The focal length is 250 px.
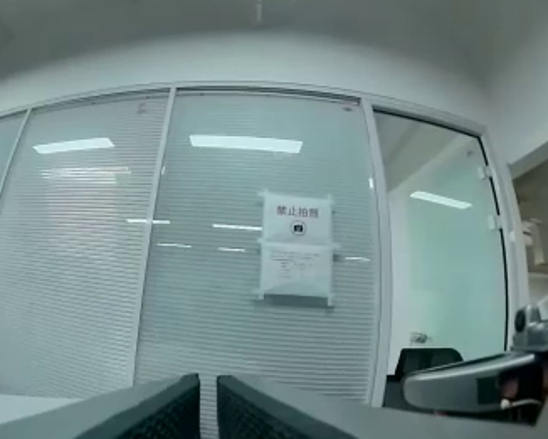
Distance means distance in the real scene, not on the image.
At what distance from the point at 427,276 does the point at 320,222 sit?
0.680 metres

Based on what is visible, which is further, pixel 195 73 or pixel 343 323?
pixel 195 73

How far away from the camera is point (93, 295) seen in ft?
3.191

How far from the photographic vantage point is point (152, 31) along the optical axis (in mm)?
1561

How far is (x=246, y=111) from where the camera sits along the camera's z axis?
136.8 cm

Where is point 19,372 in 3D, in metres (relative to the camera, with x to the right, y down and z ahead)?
(-1.334, 0.826, 0.773)

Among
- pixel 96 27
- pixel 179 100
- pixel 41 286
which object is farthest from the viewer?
pixel 96 27

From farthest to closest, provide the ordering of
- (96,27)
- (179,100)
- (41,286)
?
(96,27), (179,100), (41,286)

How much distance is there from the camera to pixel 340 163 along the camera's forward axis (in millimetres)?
1336

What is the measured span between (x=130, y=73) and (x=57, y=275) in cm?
137.1

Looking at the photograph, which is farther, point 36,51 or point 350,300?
point 36,51

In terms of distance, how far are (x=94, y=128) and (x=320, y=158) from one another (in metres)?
1.311

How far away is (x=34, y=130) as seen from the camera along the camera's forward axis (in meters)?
1.215

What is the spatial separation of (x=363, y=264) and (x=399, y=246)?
0.274m

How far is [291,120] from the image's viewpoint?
4.541 feet

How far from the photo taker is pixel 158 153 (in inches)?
48.32

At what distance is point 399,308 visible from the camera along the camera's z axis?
4.027ft

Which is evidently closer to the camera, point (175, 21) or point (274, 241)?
point (274, 241)

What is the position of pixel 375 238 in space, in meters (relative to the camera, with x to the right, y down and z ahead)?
(0.493, 0.082, 1.241)

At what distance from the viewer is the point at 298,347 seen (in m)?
1.040

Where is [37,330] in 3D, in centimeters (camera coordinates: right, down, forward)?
(-119.9, 56.9, 86.8)

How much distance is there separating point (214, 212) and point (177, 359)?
2.273 ft

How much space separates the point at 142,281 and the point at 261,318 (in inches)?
22.34
